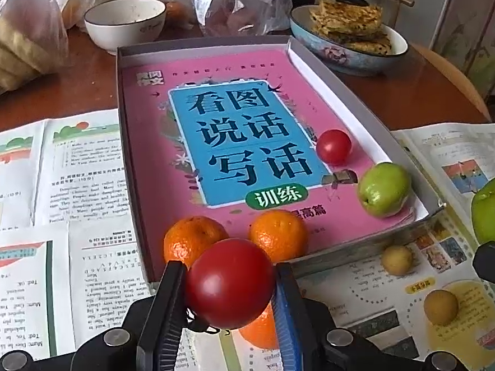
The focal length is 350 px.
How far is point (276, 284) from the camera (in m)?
0.112
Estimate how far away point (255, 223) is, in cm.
21.9
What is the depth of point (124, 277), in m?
0.223
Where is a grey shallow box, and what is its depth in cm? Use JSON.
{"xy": [328, 86], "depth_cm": 37.2}
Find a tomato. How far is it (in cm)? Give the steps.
Pixel: (231, 281)
Edge pixels: (204, 319), (257, 246)
Apparent span = √((257 − 204)² + (319 − 246)²) = 90 px
Actual span ≈ 2.9 cm
Distance from the camera = focal length × actual span ÷ apparent span = 350 × 2.9 ÷ 90 = 11.3 cm
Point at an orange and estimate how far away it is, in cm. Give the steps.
Pixel: (190, 235)
Edge pixels: (164, 258), (214, 220)
Apparent span = √((214 − 164)² + (258 − 220)²) = 63 px
Actual span ≈ 3.7 cm
Distance from the camera = focal length × actual span ÷ apparent span = 350 × 3.7 ÷ 63 = 20.6 cm
